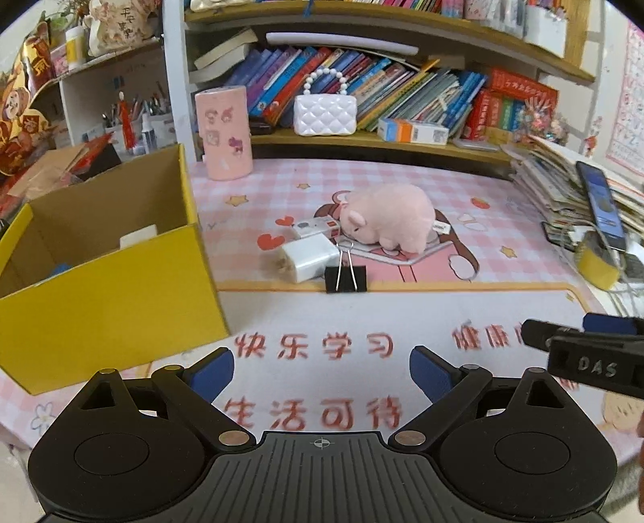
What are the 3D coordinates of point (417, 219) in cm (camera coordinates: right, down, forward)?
(9.8, -6.0, 29.7)

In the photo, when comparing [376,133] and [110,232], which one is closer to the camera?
[110,232]

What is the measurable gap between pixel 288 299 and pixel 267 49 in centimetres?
54.7

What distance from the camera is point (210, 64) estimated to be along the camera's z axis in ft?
1.533

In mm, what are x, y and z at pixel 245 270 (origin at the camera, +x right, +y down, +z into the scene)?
(-85, -7, 317)

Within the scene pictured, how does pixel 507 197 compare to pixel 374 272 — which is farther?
pixel 507 197

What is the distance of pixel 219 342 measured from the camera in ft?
0.809

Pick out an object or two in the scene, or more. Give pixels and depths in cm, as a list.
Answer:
- black binder clip (345,279): 29.3 cm
- yellow cardboard box (109,298): 16.9 cm
- white quilted purse (324,115): 52.4 cm
- white charger block (308,258): 29.1 cm
- pink cylinder holder (223,133): 42.8 cm
- small white stick (316,226): 35.4 cm

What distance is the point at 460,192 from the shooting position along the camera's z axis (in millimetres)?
484

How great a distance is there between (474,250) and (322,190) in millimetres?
247

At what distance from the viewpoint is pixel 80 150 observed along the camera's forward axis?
0.491m

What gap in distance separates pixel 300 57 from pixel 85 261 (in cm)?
54.3

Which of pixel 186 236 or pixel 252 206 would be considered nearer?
pixel 186 236

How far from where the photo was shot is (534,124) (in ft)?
1.605

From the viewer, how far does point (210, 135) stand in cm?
42.8

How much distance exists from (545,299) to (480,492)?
349 mm

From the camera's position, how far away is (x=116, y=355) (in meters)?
0.201

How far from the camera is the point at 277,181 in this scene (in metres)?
0.483
